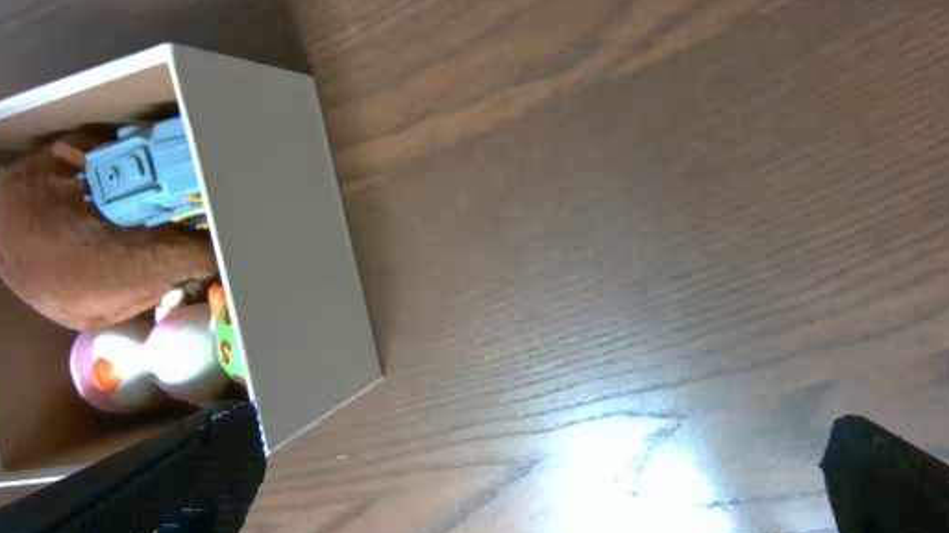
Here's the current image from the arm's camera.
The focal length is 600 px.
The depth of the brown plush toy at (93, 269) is 31.8 cm.
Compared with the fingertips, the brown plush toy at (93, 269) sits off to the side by 24.0 cm left.
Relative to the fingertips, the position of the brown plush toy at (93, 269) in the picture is higher.
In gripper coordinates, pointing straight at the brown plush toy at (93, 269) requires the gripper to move down.
